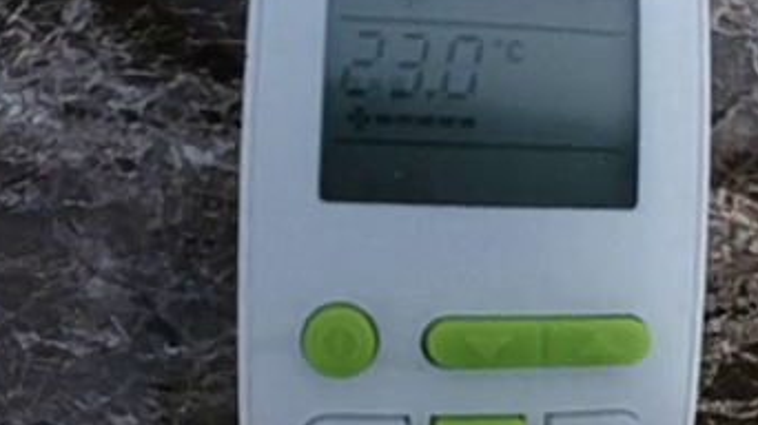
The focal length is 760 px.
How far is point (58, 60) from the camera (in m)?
0.095
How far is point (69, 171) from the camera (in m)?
0.095
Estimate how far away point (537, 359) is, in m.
0.083
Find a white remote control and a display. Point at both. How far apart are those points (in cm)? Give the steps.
White remote control: pixel (473, 191), depth ≈ 8.4 cm
Display: pixel (477, 89), depth ≈ 8.4 cm
Offset in the image plane ≈ 1.1 cm
Depth offset = 8.4 - 8.4 = 0.0 cm
Straight-line distance = √(offset in the image plane² + depth offset²) = √(1.1² + 0.0²) = 1.1 cm
